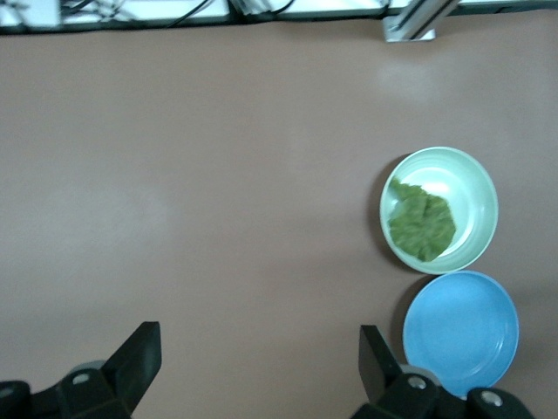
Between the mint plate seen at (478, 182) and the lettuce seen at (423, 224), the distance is 116 mm.
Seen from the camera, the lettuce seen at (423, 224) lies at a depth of 533 mm.
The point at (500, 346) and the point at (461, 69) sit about 464 mm from each other.
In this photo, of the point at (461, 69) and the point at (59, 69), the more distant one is the point at (461, 69).
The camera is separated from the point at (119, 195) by 483 mm.
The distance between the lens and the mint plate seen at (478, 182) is 544 mm.
